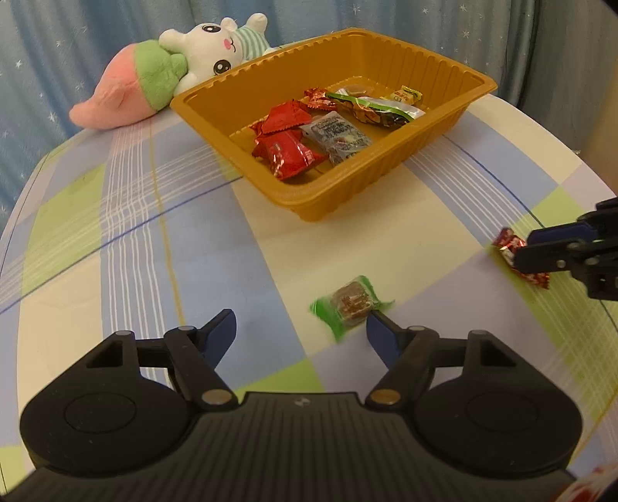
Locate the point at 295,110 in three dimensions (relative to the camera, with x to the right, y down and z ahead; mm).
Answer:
(-7, -130, 259)

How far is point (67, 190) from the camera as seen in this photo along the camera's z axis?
0.318 metres

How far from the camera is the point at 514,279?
0.165 m

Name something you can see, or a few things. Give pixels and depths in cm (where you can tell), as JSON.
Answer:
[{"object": "green-wrapped candy", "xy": [350, 305], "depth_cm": 16.5}, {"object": "checked cloth", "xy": [135, 239], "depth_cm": 23.5}, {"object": "plush toy", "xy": [174, 77], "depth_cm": 34.8}, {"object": "orange tray", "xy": [371, 168]}]

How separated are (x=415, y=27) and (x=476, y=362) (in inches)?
36.35

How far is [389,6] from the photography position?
601 mm

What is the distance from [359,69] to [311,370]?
0.369m

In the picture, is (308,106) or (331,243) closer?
(331,243)

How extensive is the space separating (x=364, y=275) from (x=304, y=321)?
0.163 feet

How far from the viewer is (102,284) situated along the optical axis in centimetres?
21.1

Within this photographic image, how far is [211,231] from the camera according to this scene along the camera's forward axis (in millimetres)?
227

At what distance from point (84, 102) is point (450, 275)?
597 millimetres

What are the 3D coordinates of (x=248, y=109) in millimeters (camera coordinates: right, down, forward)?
(-59, -151, 294)

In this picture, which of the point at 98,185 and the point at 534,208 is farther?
the point at 98,185

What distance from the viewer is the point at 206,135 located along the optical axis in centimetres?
19.7

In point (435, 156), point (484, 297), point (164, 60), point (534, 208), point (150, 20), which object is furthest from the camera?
point (150, 20)

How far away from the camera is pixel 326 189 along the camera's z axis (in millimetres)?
149

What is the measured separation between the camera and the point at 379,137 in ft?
0.863
